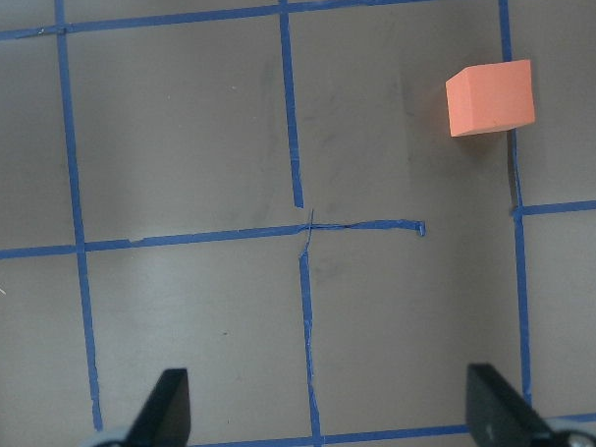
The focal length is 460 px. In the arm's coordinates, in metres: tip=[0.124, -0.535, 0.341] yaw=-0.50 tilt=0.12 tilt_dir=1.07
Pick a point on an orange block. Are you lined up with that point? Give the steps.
Orange block: at (490, 97)
Where the gripper would land: (305, 271)
Error right in the image ~ 0.178 m
Error up in the image ~ 0.169 m
Image right, in the arm's axes = (cos(yaw), sin(yaw)) = (cos(-0.50), sin(-0.50)) = (0.878, -0.479)
Image up, in the arm's axes = (-sin(yaw), cos(yaw)) = (0.479, 0.878)
Move = error right * image right + error up * image up = 0.178 * (0.878, -0.479) + 0.169 * (0.479, 0.878) = (0.237, 0.063) m
New position = tip + move = (0.124, -0.535) + (0.237, 0.063) = (0.361, -0.472) m
Length of the move = sqrt(0.237**2 + 0.063**2) = 0.245 m
Lined up (within 0.02 m)? 0.245 >= 0.02, so no
